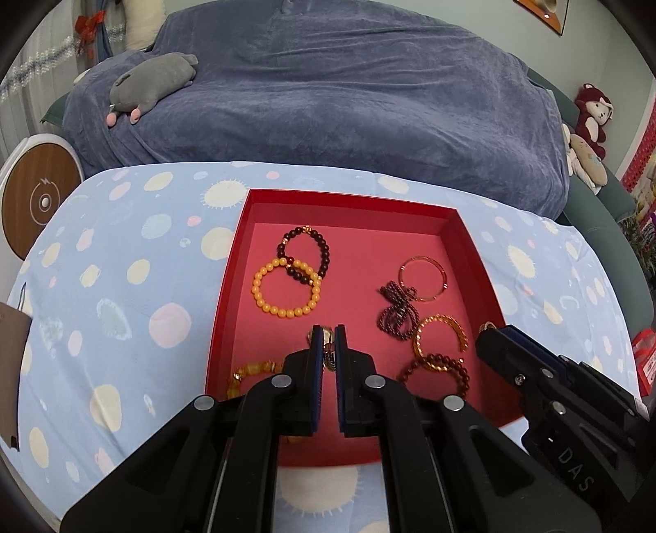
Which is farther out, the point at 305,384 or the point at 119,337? The point at 119,337
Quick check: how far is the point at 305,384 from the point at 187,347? About 163mm
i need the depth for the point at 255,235 About 272mm
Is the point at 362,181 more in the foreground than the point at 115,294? Nope
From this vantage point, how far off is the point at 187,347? About 189mm
